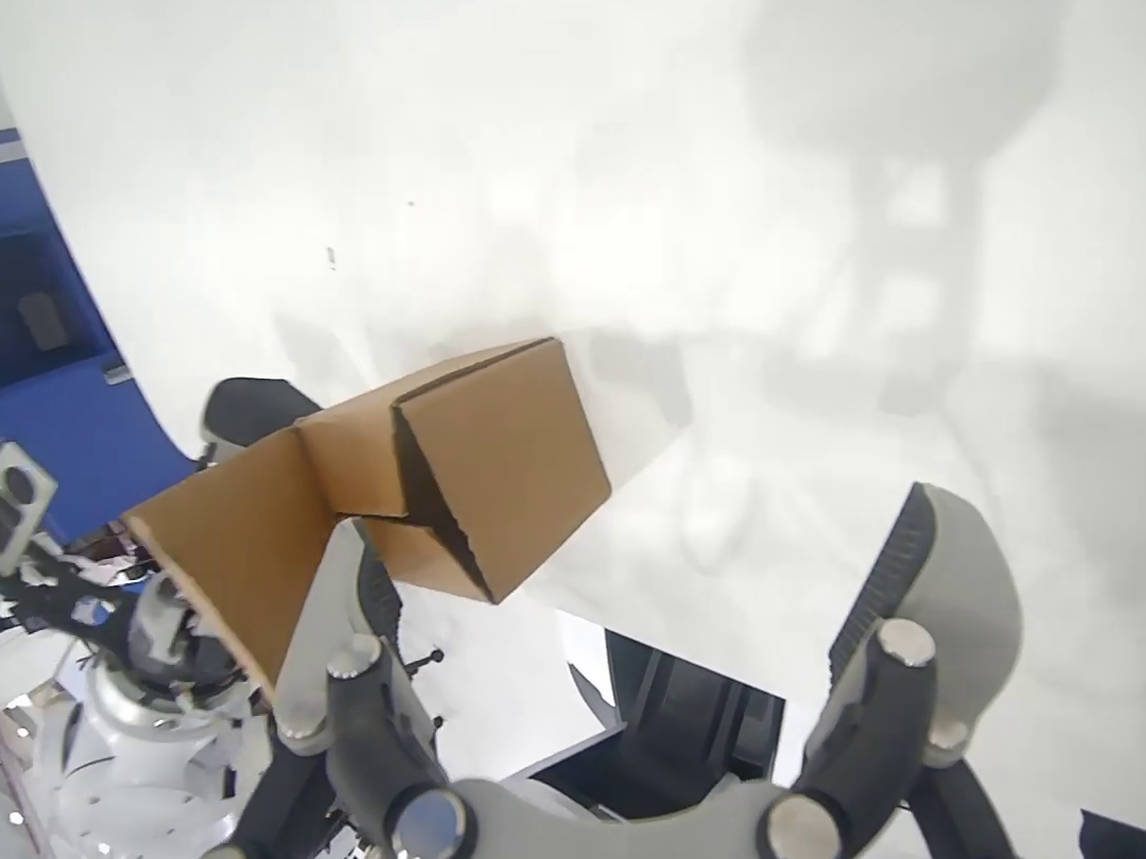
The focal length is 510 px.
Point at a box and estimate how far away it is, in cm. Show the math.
Pixel: (472, 467)
Endpoints: (189, 596), (590, 433)
Apparent size = sqrt((590 - 189)**2 + (596 - 433)**2) = 433 px
Actual size ~ 15.8 cm
Depth = focal length * actual size / apparent size = 510 * 15.8 / 433 = 18.6 cm
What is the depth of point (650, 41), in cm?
14.4
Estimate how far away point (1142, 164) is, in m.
0.105
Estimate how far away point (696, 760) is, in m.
0.790
